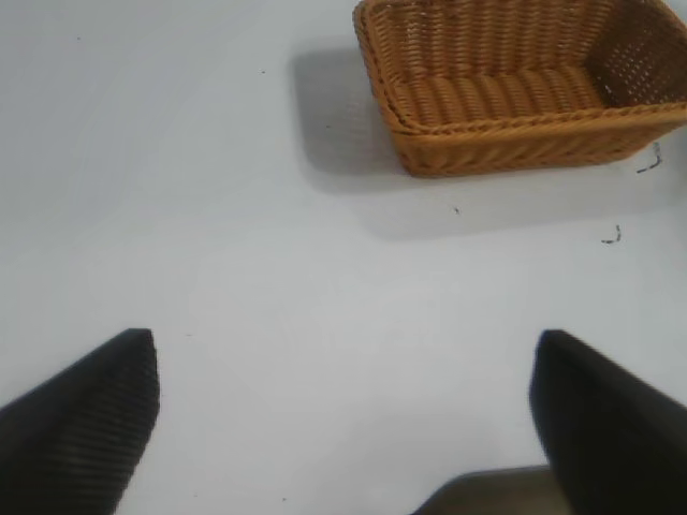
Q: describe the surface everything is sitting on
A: It's a smooth white surface with a few small dark marks on it.
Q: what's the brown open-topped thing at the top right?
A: a basket
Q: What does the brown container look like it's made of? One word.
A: wicker
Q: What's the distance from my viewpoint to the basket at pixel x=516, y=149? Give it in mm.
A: Approx. 402 millimeters.
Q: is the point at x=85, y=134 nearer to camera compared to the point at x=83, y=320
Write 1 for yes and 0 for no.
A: 0
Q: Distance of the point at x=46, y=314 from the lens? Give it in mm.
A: Approx. 366 millimeters.
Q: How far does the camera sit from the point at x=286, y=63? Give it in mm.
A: Approx. 520 millimeters.
